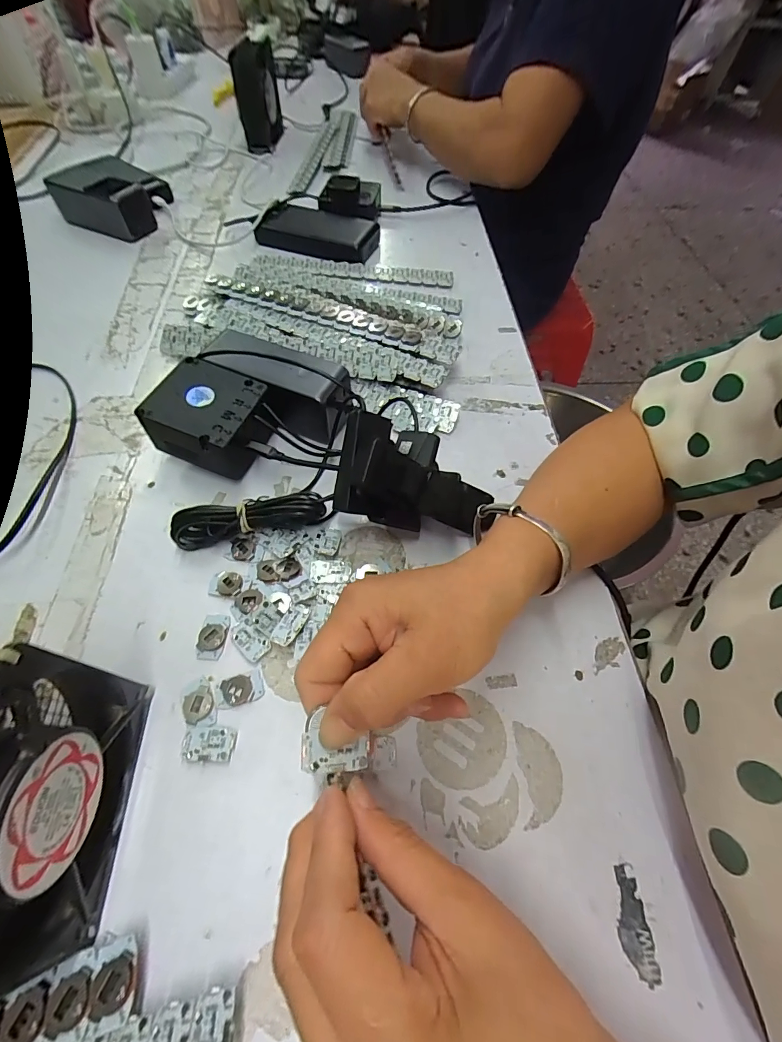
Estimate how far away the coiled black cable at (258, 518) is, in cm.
31.2
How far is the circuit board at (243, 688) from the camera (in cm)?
26.4
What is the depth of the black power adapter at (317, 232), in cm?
55.0
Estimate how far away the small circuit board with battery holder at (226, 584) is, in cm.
30.0
